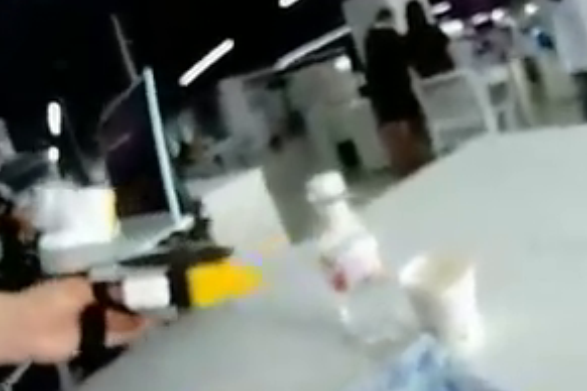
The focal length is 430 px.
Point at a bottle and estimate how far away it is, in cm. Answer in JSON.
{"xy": [368, 293], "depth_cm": 41.7}
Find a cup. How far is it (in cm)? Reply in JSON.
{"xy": [436, 281], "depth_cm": 35.8}
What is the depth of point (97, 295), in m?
0.282
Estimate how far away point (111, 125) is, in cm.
73.1
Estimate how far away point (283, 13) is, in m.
4.329
